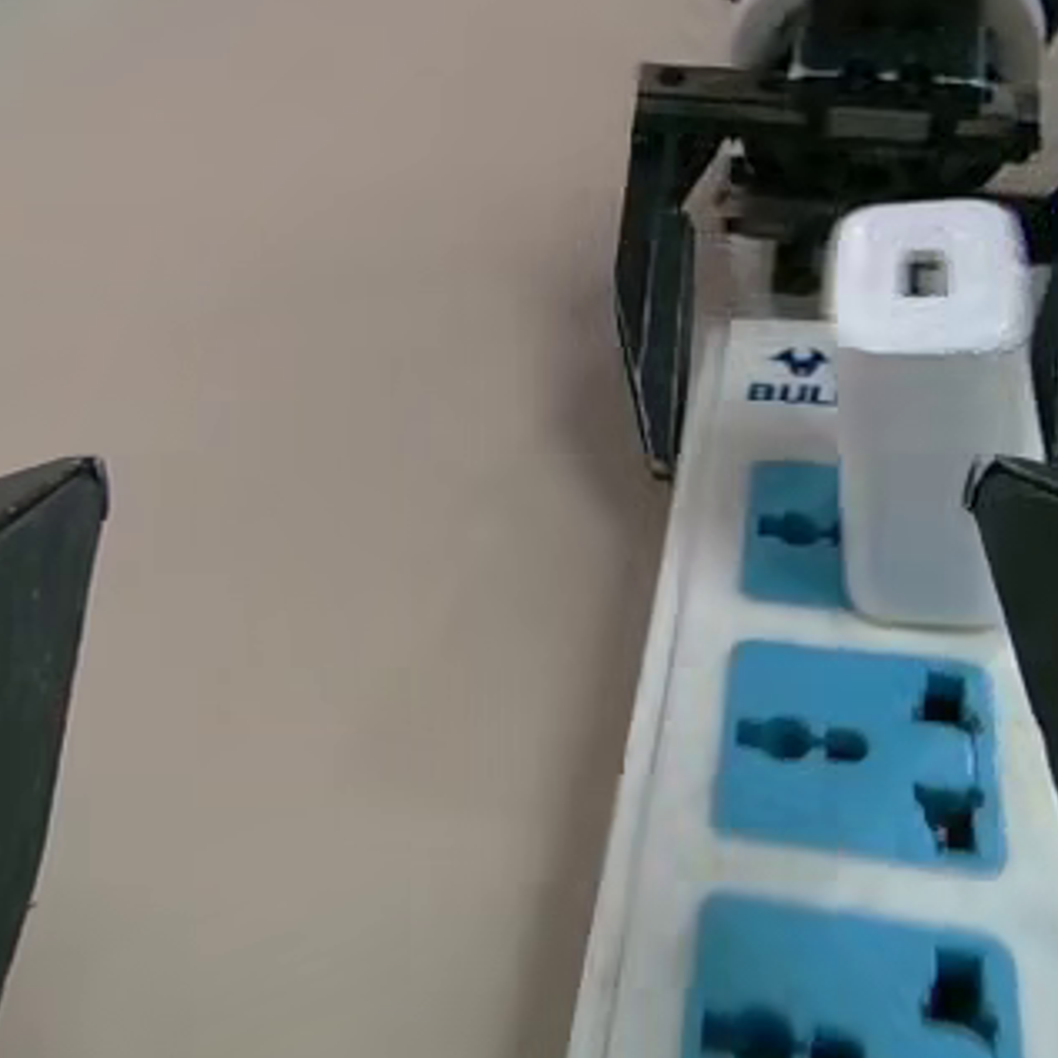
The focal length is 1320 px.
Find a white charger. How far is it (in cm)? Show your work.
Location: (932, 282)
Edge pixels: (927, 201), (946, 625)
Apparent size = √((946 − 927)² + (625 − 201)²) = 424 px
Real size ≈ 5.8 cm
Depth = focal length × real size / apparent size = 1320 × 5.8 / 424 = 18.1 cm
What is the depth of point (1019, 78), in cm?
26.3
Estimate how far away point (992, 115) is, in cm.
25.3
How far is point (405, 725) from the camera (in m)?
0.220
